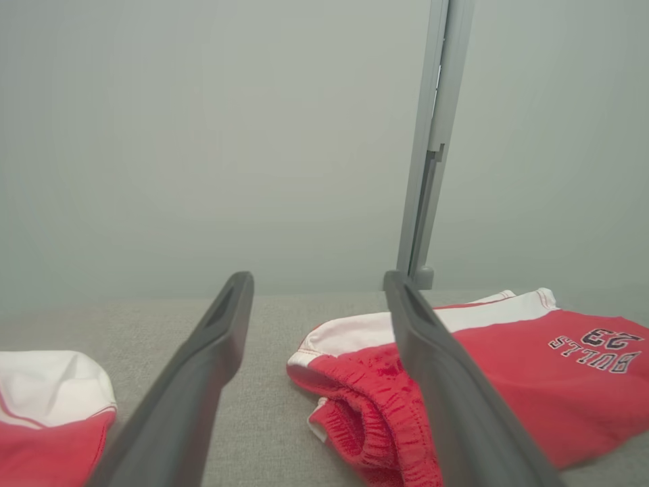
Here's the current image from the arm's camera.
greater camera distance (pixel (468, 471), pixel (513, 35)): pixel (513, 35)
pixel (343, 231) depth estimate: 65.9 centimetres
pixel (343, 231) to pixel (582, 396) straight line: 50.6 centimetres
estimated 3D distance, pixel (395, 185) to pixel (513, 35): 31.3 centimetres
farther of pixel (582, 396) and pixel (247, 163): pixel (247, 163)
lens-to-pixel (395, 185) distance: 63.7 centimetres
